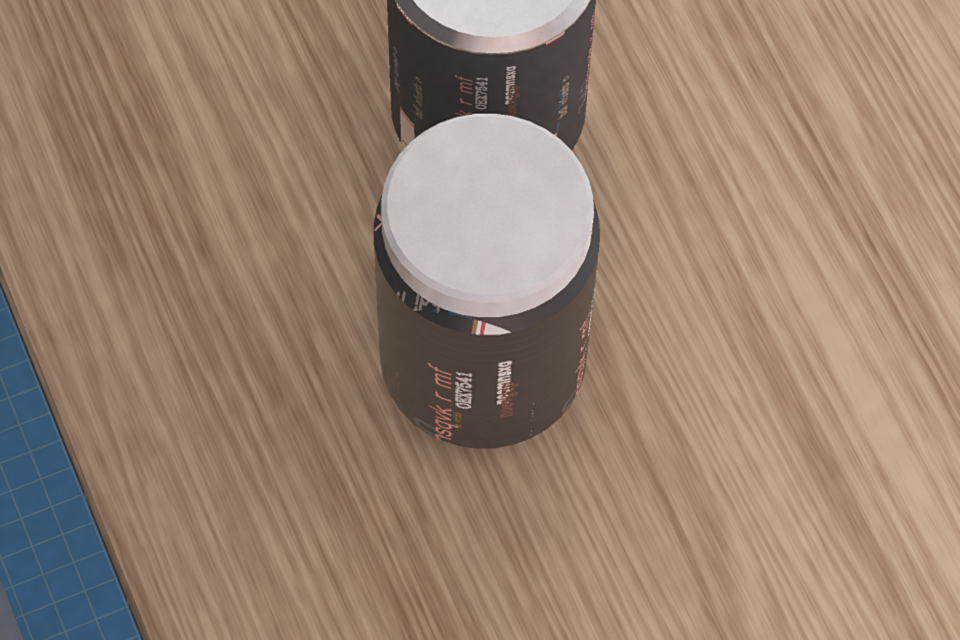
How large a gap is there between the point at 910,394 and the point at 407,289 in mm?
210

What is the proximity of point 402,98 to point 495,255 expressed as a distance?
0.135 meters

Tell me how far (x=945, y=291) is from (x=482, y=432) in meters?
0.185

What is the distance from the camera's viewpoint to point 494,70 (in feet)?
3.118

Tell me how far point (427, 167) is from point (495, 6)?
7.4 cm

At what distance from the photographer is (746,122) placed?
1.051 metres

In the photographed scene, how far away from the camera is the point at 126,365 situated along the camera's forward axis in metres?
1.005

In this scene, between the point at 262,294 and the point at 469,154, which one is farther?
the point at 262,294

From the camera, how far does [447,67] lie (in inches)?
37.61

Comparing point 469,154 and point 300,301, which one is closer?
point 469,154

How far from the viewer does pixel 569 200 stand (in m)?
0.897

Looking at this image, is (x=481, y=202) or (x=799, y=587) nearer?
(x=481, y=202)

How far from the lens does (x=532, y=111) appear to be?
983 millimetres

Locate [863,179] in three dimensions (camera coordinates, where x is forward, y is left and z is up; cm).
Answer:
(104.1, -14.5, 5.3)

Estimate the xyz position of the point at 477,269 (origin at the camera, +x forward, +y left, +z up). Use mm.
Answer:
(886, 1, 16)

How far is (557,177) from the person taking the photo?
900mm

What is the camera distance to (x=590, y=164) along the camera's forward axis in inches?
41.04

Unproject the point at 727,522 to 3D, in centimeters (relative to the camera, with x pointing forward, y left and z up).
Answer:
(98.2, -8.8, -7.2)

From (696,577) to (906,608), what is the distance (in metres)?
0.074

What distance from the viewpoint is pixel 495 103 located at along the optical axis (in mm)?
971

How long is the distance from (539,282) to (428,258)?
0.037 m
